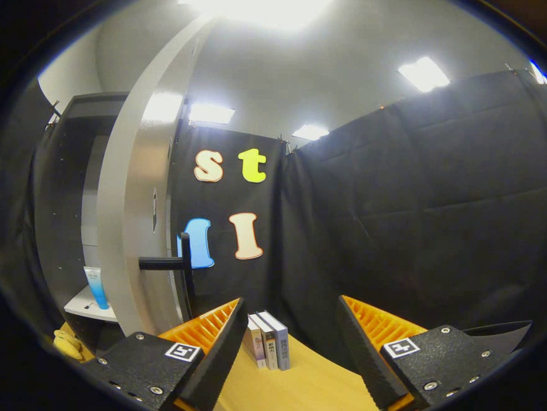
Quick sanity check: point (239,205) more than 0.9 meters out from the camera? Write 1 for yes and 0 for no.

1

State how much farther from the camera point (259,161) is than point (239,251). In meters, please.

roughly 0.20 meters

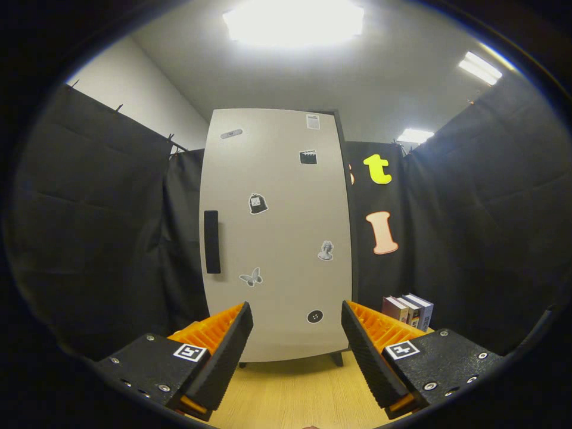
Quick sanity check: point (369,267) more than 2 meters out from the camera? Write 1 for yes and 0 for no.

0

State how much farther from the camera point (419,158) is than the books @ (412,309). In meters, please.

roughly 0.67 meters

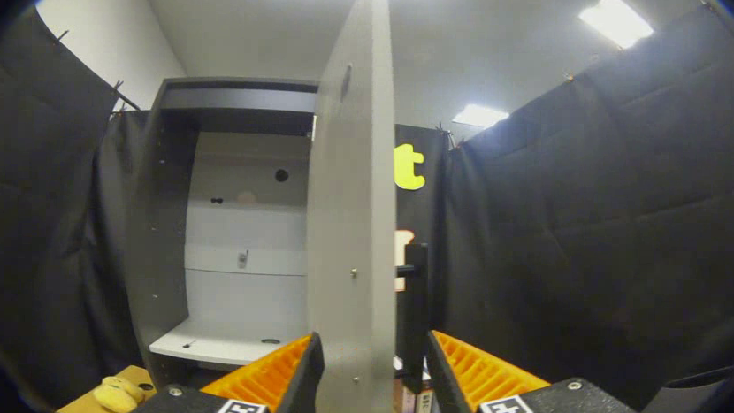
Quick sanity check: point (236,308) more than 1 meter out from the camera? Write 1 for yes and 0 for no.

0

